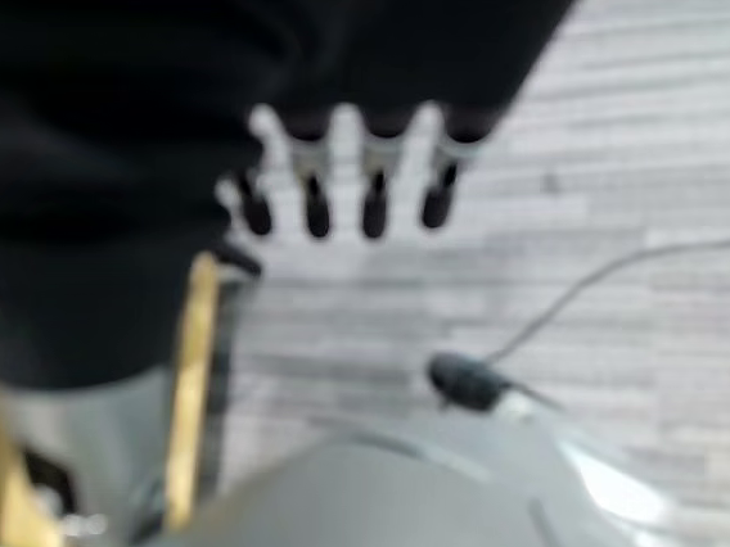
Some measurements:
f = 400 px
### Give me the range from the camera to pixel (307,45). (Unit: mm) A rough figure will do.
78 mm

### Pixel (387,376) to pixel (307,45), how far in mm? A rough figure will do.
579 mm

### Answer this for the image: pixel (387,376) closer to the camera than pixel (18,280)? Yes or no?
no

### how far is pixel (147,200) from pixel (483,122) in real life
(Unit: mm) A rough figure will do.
88 mm

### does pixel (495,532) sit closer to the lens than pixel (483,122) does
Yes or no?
no

